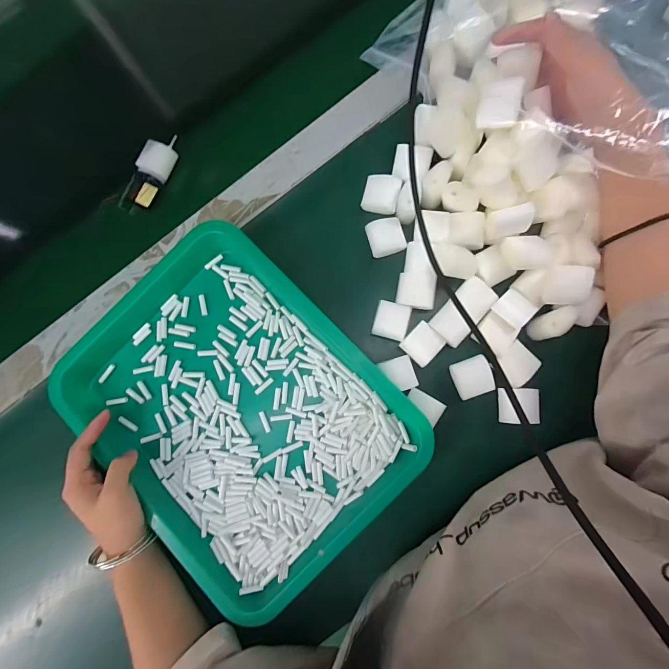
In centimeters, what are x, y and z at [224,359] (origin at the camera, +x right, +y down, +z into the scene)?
(-11.7, 2.7, 36.1)

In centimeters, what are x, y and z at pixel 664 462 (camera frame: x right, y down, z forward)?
(21.2, 8.3, 21.6)

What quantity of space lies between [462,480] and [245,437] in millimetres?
222

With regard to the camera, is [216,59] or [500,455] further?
[216,59]

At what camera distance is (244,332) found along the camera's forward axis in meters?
0.364

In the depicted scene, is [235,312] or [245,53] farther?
[245,53]

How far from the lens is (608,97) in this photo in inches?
11.30

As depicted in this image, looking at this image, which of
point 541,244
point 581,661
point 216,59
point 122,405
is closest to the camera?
point 581,661

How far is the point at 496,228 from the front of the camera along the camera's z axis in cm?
33.1

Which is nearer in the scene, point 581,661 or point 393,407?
point 581,661

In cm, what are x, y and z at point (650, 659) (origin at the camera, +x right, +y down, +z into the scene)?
(13.7, 14.1, 14.3)

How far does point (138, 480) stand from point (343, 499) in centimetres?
20.2

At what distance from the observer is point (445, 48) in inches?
13.89

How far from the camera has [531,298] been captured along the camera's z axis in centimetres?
33.1

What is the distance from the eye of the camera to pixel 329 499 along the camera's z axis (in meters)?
0.334

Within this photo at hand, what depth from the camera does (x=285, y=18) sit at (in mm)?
624

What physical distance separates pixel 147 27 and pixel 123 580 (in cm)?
77.6

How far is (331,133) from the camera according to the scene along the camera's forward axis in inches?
15.36

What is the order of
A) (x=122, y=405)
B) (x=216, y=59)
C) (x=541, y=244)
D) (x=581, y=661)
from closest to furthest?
(x=581, y=661), (x=541, y=244), (x=122, y=405), (x=216, y=59)

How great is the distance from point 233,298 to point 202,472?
0.184m

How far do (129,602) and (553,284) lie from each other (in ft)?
1.577

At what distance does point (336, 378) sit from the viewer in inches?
13.61

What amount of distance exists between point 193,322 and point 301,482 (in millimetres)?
203
